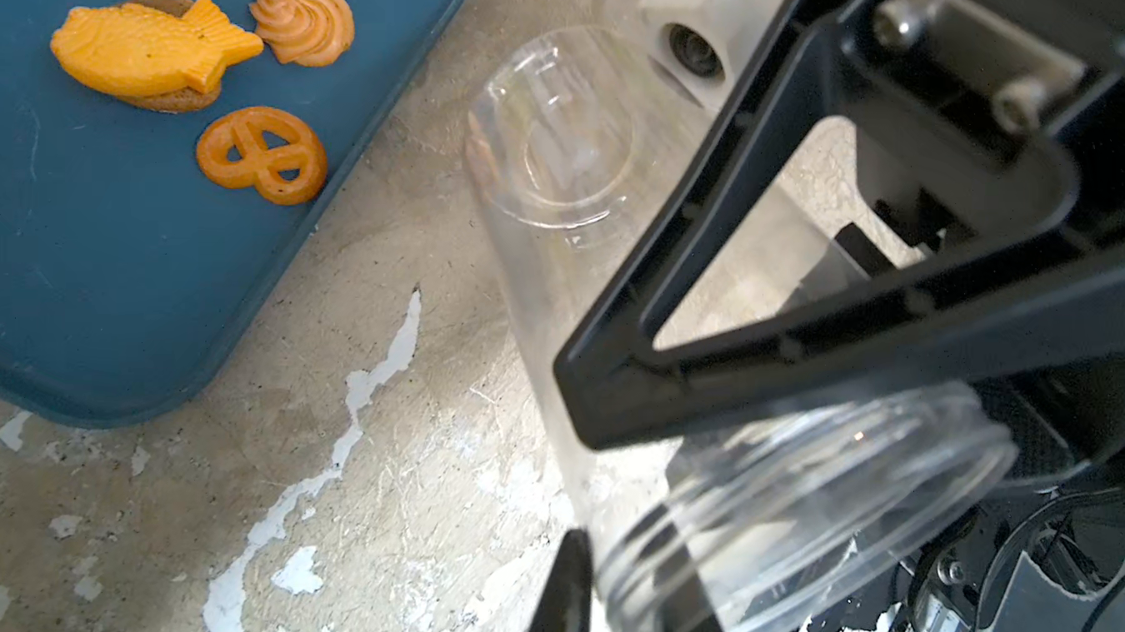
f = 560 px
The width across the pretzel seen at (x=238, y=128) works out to 3 centimetres.
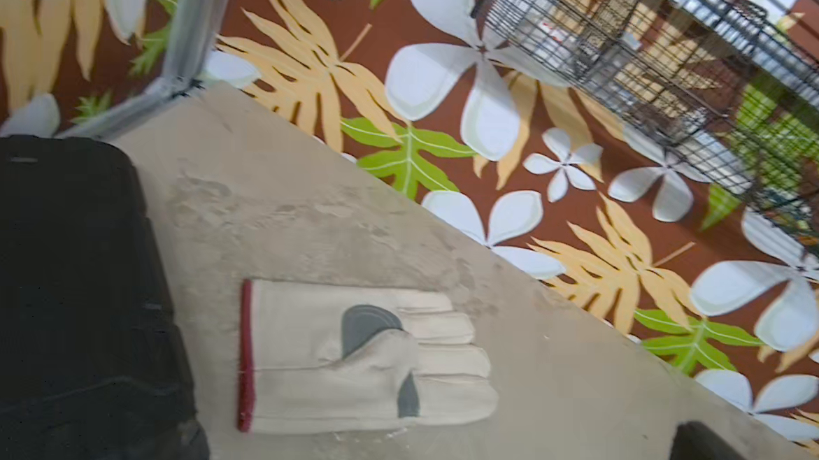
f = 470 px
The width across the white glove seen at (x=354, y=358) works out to 13 centimetres.
